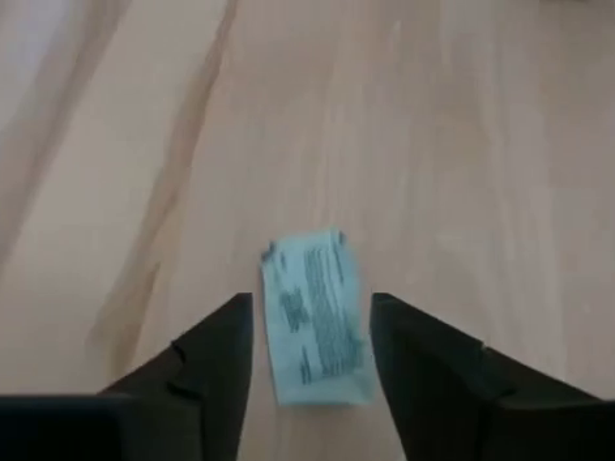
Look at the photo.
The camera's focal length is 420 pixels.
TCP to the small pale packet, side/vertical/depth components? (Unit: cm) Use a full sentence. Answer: Your fingertips get to the small pale packet if you move the hand 0.6 cm to the right, 1.8 cm down and 2.4 cm forward.
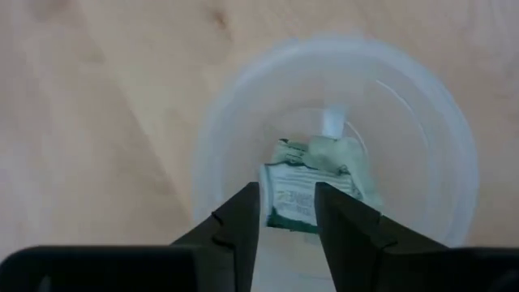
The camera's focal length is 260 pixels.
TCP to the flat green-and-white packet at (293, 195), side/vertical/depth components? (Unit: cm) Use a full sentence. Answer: Your fingertips get to the flat green-and-white packet at (293, 195) if you move the hand 0.6 cm to the right, 1.0 cm down and 1.5 cm forward.
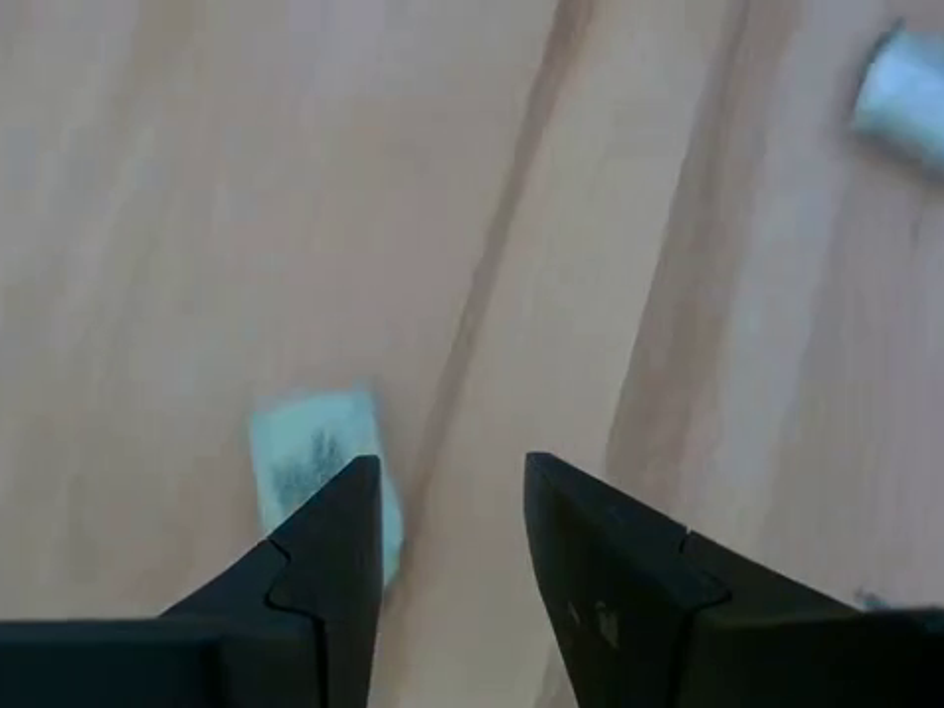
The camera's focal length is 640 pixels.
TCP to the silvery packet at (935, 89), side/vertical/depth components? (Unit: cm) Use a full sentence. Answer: Your fingertips get to the silvery packet at (935, 89) if you move the hand 14.0 cm to the right, 6.7 cm up and 9.5 cm forward.
